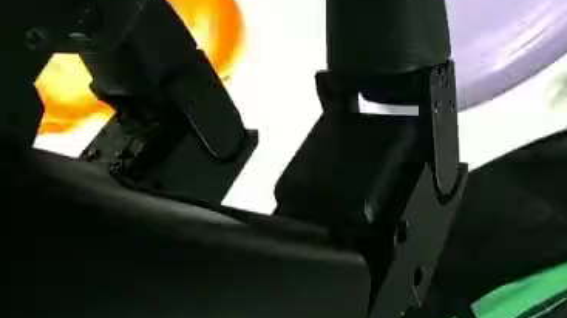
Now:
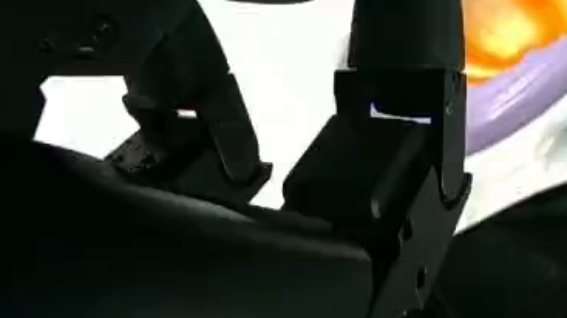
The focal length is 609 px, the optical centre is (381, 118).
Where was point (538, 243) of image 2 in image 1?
[533, 185]
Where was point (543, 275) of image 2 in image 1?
[536, 217]
